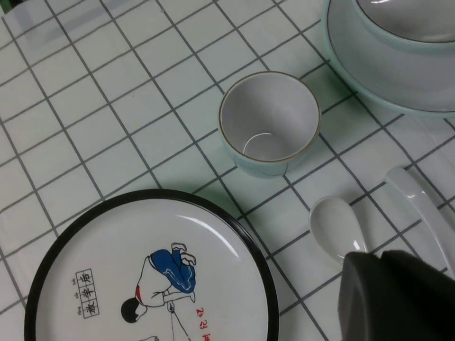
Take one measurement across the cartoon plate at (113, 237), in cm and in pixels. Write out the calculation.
Actual size ≈ 17.8 cm
Edge pixels: (40, 264), (267, 264)
Size in pixels = 267 - 40 = 227 px
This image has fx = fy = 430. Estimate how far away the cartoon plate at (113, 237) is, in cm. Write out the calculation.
Distance = focal length · actual size / size in pixels = 430 · 17.8 / 227 = 33.7 cm
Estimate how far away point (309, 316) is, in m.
0.331
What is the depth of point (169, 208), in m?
0.352
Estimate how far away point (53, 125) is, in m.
0.406
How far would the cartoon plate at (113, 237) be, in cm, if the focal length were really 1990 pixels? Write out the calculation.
Distance = focal length · actual size / size in pixels = 1990 · 17.8 / 227 = 156.0 cm
